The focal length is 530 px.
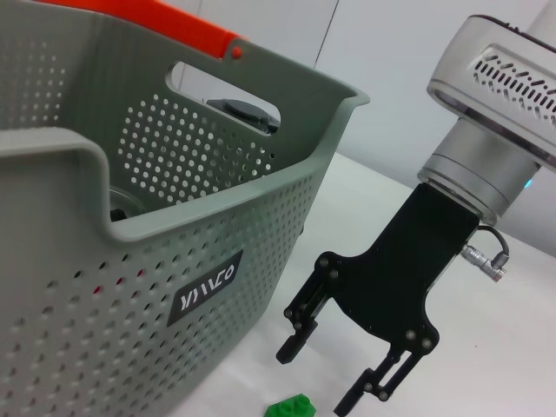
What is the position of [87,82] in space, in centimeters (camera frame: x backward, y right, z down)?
(-45.4, -15.7, -11.1)

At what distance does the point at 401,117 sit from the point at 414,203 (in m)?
0.659

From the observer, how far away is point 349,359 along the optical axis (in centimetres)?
41.1

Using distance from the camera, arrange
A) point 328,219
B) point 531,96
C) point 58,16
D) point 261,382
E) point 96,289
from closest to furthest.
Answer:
point 96,289, point 531,96, point 261,382, point 58,16, point 328,219

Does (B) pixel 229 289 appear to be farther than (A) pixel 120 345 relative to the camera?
Yes

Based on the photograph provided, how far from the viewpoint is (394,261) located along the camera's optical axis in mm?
300

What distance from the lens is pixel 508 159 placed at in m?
0.278

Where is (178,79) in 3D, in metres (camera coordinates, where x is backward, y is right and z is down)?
(-0.634, -0.112, -0.158)

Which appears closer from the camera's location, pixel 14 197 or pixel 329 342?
pixel 14 197

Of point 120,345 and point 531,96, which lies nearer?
point 120,345

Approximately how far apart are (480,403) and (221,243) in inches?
11.38

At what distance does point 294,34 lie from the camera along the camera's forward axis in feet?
3.031

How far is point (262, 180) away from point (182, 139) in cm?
22.0

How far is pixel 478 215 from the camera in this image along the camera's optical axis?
28.7cm

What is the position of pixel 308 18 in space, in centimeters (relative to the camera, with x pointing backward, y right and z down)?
(-91.1, 6.3, -33.1)

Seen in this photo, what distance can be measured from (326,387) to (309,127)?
190 mm

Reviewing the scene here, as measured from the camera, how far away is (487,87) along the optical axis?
0.860 feet

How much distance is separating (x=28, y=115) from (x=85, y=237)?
310 millimetres

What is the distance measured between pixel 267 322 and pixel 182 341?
162 millimetres

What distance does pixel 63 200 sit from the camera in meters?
0.145

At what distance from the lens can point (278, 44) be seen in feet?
3.055

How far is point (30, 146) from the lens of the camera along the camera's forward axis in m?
0.122

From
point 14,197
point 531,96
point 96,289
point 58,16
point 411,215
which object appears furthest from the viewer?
point 58,16
